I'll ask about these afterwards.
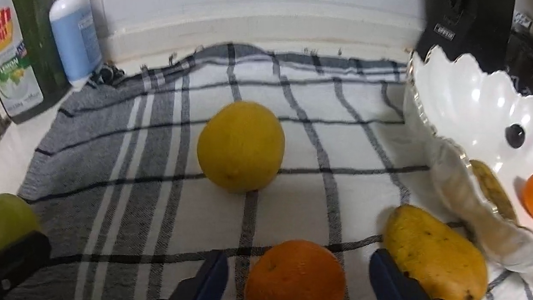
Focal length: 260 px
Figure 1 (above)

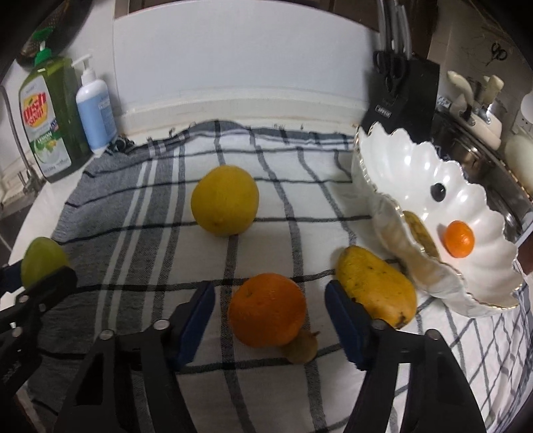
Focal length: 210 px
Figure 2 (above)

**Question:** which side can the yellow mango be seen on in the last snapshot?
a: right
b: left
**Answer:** a

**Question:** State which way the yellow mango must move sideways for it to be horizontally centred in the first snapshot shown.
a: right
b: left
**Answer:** b

